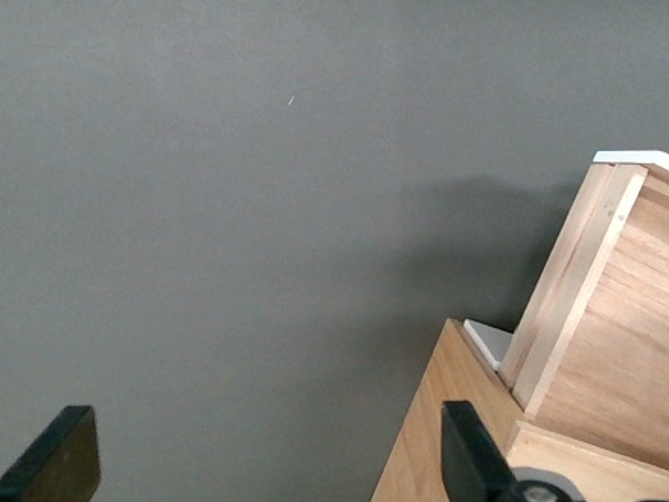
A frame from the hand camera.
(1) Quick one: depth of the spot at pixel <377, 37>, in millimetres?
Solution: ~521 mm.
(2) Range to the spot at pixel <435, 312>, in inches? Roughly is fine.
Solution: ~23 in.
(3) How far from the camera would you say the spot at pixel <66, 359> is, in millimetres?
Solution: ~582 mm.
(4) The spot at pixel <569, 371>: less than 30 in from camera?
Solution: Yes.
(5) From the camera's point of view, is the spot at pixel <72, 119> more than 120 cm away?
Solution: No.
